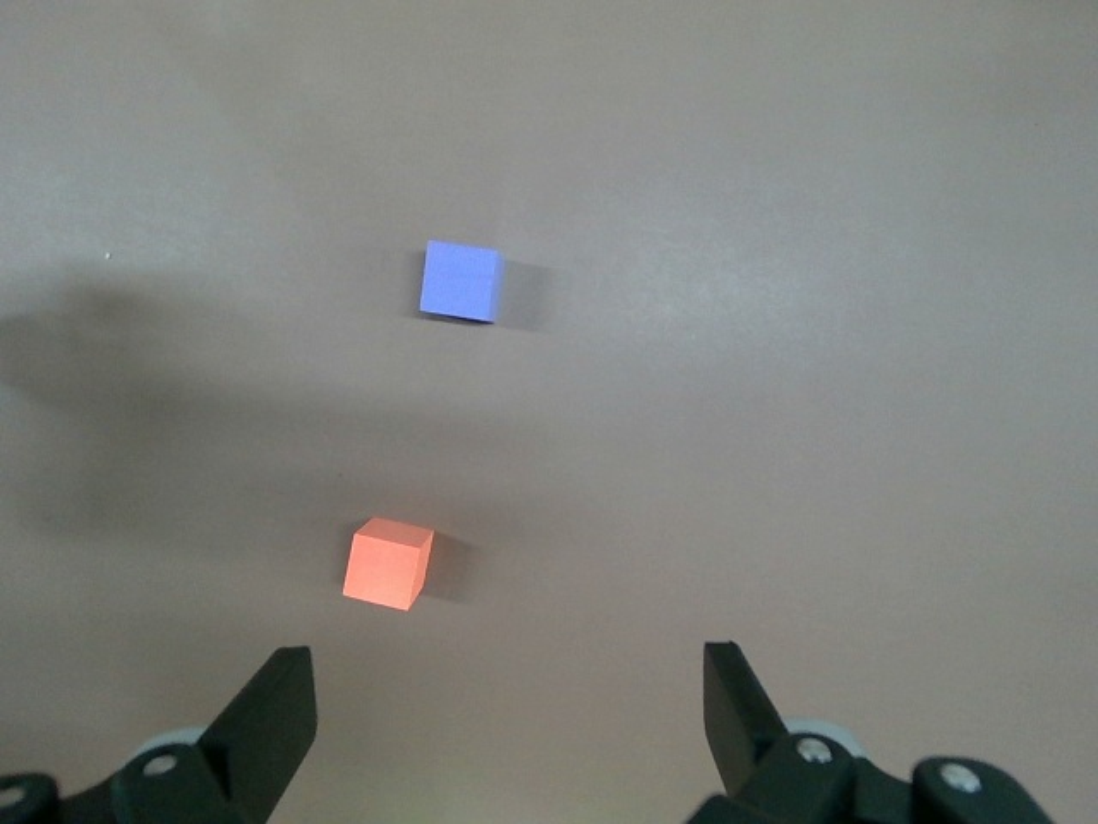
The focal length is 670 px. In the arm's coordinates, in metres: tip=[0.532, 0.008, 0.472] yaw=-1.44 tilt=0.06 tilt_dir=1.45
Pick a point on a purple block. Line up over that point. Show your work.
Purple block: at (460, 280)
Spot straight below the gripper: (566, 427)
Error right in the picture ~ -0.086 m
Error up in the picture ~ 0.132 m
Picture right, in the arm's axes = (cos(yaw), sin(yaw)) = (cos(-1.44), sin(-1.44)) = (0.130, -0.991)
Picture up, in the arm's axes = (-sin(yaw), cos(yaw)) = (0.991, 0.130)
Move = error right * picture right + error up * picture up = -0.086 * (0.130, -0.991) + 0.132 * (0.991, 0.130) = (0.120, 0.102) m
Target = tip + move = (0.532, 0.008) + (0.120, 0.102) = (0.652, 0.110) m
Distance to move = sqrt(0.120**2 + 0.102**2) = 0.157 m
Already lined up (within 0.02 m)? 0.157 >= 0.02, so no
